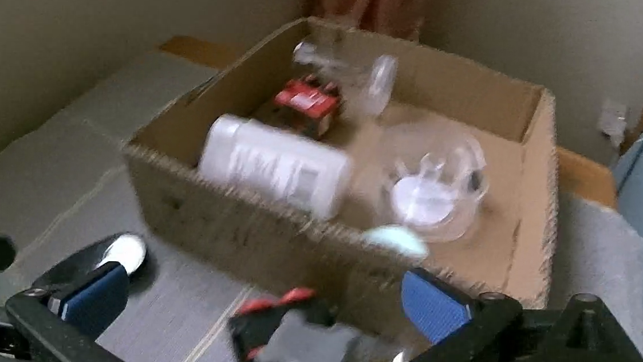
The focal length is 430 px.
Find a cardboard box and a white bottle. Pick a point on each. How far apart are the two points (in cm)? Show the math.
Cardboard box: at (269, 246), depth ≈ 22.7 cm
White bottle: at (304, 173), depth ≈ 23.8 cm
Offset in the image plane ≈ 4.3 cm
Depth offset = 23.8 - 22.7 = 1.1 cm
Straight-line distance = √(offset in the image plane² + depth offset²) = √(4.3² + 1.1²) = 4.4 cm
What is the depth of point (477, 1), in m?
0.982
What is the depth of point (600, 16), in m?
0.796
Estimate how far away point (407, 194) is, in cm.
29.7
